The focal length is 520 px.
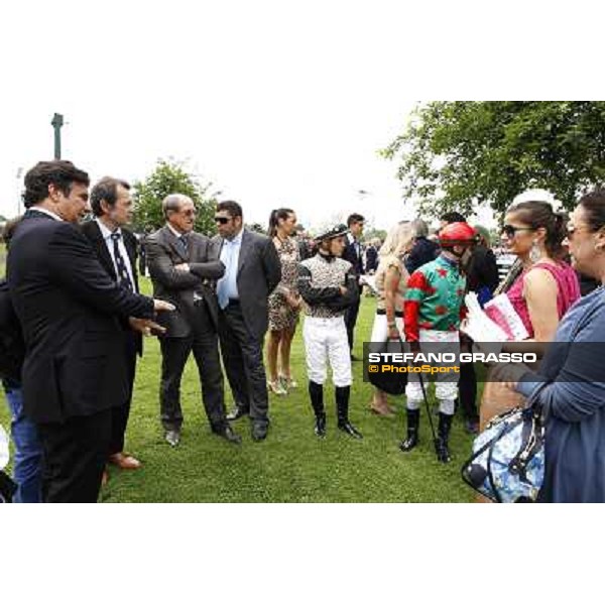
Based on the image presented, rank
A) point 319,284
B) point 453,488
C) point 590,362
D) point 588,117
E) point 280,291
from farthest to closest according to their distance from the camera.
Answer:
point 588,117 → point 280,291 → point 319,284 → point 453,488 → point 590,362

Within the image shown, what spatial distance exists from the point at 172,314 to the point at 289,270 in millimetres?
1757

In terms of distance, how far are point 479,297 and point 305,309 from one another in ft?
5.38

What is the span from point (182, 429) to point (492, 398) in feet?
8.76

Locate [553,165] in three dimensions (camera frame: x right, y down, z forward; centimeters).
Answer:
(378, -206, 779)

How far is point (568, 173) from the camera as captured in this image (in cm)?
763

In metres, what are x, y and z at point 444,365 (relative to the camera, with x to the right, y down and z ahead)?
(1.09, 0.49, 3.98)

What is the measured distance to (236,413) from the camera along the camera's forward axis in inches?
185

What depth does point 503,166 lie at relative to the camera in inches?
331

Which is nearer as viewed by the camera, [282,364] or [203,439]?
[203,439]

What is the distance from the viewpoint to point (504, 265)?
6.09m

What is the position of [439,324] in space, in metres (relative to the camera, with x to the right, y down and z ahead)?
(0.98, 0.15, 3.68)

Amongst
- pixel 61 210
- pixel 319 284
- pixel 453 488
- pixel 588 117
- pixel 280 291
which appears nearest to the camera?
pixel 61 210

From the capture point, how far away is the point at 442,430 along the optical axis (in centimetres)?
391

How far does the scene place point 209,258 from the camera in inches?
156

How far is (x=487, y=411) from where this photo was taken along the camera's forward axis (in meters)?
2.70

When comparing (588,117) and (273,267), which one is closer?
(273,267)

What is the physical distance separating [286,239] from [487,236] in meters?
2.02

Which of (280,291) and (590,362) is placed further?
(280,291)

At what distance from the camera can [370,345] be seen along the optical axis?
4781 millimetres

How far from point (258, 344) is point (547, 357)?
2714mm

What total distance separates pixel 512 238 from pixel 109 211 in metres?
2.40

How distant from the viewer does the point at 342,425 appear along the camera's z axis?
4.35 meters
